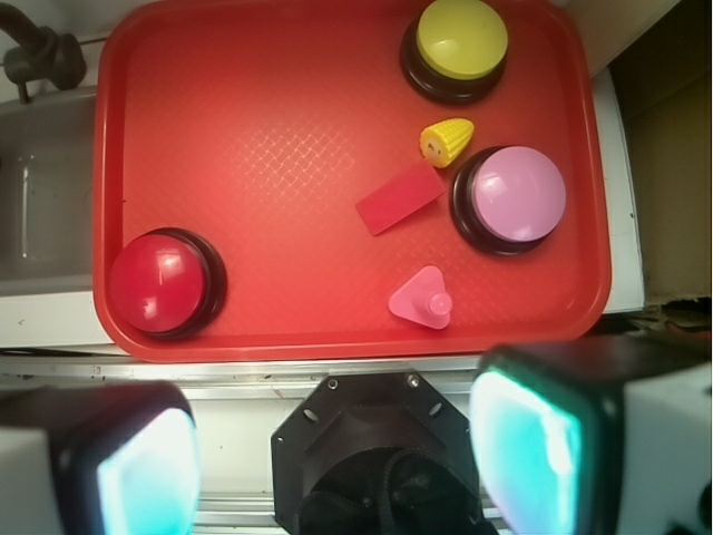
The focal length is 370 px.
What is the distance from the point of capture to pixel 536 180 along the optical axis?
26.9 cm

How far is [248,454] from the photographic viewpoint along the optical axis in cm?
28.7

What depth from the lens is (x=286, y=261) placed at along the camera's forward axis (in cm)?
29.8

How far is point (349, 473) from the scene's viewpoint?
19.3 cm

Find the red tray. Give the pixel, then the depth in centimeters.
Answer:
(256,123), 30.6 centimeters

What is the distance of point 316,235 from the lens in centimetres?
29.9

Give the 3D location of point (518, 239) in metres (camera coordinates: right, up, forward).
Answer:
(0.132, 0.025, 0.267)

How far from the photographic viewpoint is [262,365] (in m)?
0.286

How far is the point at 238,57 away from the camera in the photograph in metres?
0.310

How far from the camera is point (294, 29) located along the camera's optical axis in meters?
0.311

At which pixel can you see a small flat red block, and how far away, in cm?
(400, 200), 28.9 cm

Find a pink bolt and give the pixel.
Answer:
[423,299]

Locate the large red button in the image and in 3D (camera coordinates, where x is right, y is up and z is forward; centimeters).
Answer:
(164, 282), at (-12.6, -0.7, 26.2)

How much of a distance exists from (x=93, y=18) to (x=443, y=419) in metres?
0.447

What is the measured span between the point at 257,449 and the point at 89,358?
6.36 inches

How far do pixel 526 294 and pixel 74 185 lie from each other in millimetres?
397

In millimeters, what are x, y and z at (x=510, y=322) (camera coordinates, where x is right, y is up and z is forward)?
(140, -41, 295)

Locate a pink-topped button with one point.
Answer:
(515, 197)

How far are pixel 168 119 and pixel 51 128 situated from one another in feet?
0.376

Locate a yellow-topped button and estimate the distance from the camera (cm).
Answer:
(459,45), 27.8 cm
